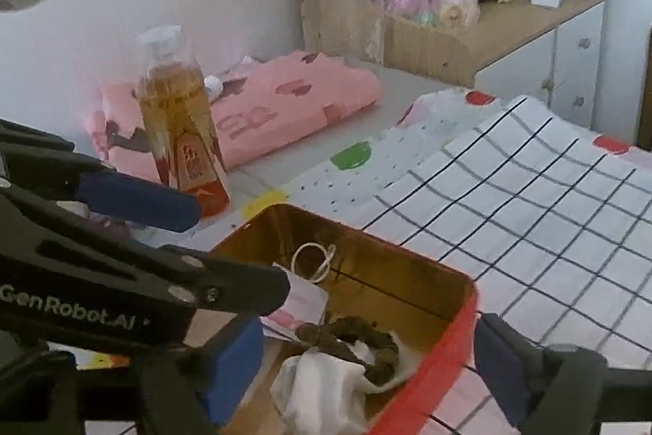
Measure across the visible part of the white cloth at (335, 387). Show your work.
Actual span ≈ 5.3 cm
Opposite edges: (297, 356), (365, 412)
Span in pixels = √((365 − 297)² + (412 − 356)²) = 88 px
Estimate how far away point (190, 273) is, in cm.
14.2
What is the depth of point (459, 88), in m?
0.717
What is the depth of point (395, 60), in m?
0.782
